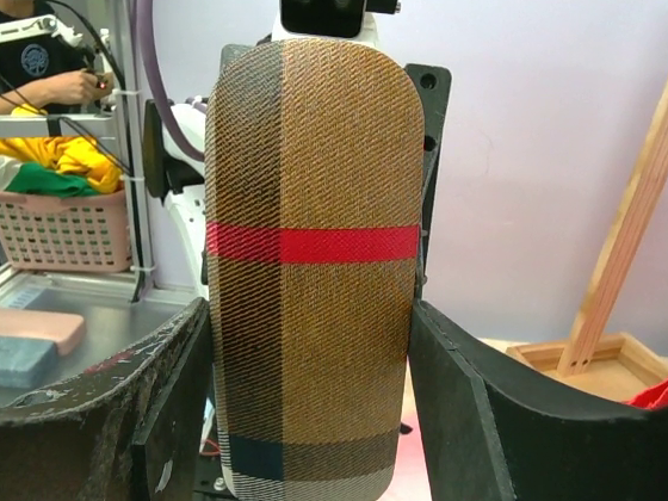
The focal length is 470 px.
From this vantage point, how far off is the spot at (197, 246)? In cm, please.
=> 55.1 cm.
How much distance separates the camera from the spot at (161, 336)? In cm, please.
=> 10.8 cm.
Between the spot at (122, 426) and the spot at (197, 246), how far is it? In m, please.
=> 0.497 m.
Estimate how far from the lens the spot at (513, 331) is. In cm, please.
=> 88.3 cm.
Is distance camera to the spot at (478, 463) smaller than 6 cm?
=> Nope.
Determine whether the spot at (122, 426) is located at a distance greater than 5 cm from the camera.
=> Yep.
